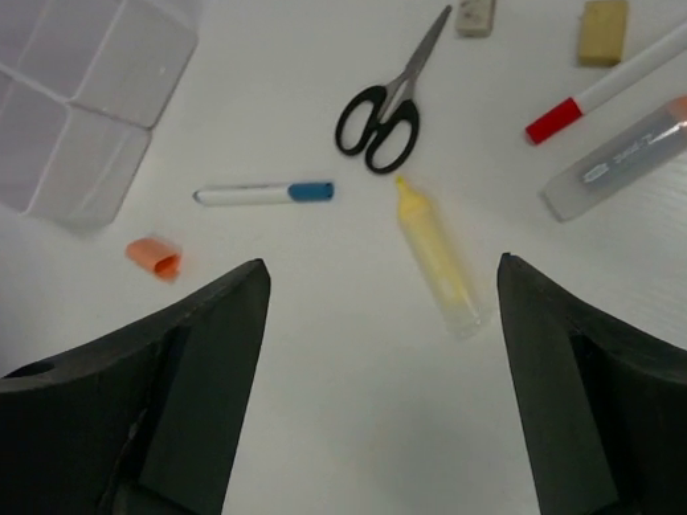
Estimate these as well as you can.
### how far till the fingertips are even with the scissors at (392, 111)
0.176 meters

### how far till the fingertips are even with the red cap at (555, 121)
0.131 meters

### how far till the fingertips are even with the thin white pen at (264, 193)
0.157 meters

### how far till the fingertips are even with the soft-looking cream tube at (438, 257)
0.084 meters

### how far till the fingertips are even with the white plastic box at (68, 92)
0.244 meters

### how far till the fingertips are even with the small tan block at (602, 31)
0.162 meters

